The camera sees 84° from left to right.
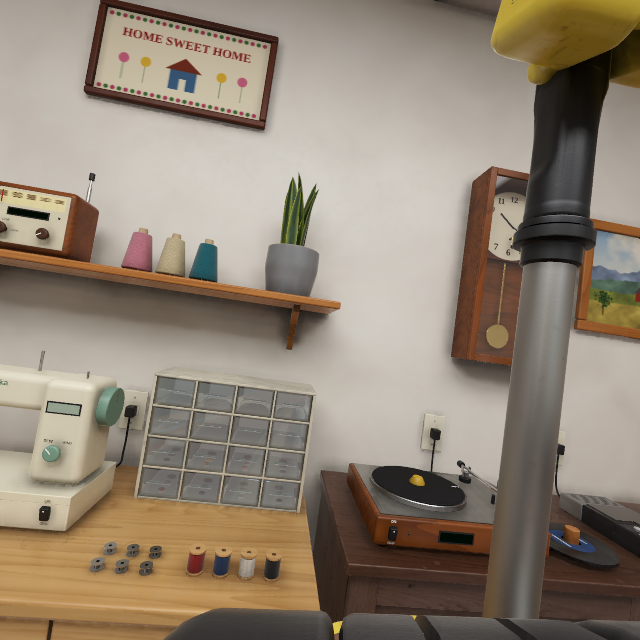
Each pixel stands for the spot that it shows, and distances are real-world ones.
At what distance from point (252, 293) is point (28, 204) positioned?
583 millimetres

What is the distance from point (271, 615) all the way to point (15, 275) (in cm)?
132.4

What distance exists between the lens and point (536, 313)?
0.267 meters

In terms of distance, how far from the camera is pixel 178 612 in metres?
0.538

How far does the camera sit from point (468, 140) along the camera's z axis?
1.210 metres

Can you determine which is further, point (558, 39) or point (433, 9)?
point (433, 9)

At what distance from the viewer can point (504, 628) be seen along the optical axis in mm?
64

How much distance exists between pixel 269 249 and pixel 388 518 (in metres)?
0.705

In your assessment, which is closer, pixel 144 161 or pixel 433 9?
pixel 144 161

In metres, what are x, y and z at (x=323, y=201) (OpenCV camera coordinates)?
(0.011, -0.383, 1.147)

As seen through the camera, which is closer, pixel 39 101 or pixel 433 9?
pixel 39 101

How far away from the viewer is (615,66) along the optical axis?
26.8 cm

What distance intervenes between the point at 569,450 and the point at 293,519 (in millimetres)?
979

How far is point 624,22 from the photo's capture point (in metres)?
0.213

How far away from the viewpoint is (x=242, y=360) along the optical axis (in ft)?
3.609

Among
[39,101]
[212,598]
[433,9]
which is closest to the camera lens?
[212,598]

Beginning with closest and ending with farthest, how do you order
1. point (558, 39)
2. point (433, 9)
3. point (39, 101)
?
point (558, 39), point (39, 101), point (433, 9)

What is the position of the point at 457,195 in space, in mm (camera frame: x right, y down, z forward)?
(464, -420, 1198)

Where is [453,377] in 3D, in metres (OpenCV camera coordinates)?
(0.441, 0.190, 1.172)

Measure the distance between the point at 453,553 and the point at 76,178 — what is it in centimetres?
139.7

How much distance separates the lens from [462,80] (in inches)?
47.89

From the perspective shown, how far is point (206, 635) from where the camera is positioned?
0.060m

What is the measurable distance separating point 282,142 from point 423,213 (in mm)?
515
